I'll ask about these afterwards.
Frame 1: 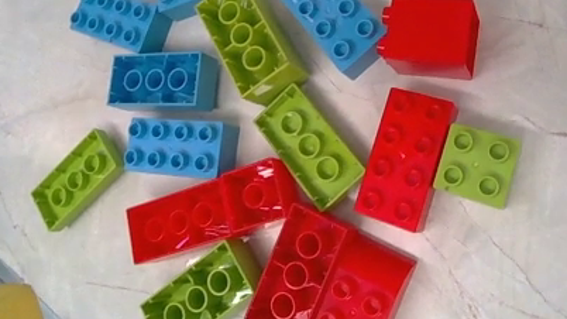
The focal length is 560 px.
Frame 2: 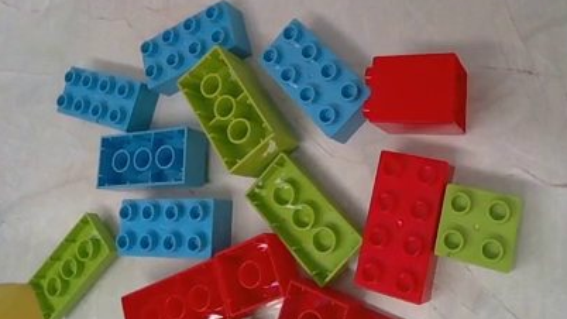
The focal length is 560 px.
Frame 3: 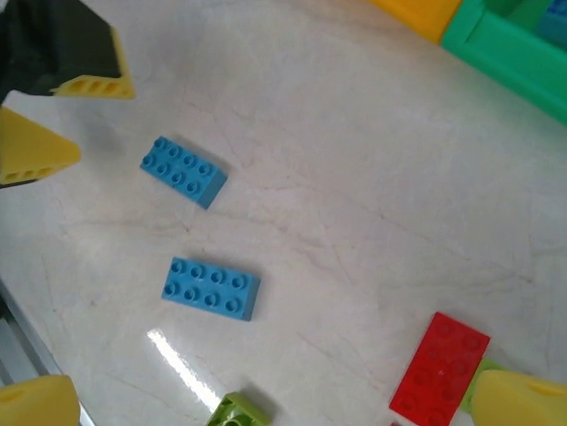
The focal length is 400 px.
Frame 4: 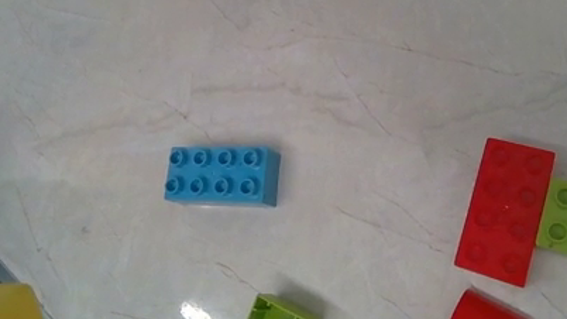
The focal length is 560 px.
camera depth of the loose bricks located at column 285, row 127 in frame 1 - 30 centimeters
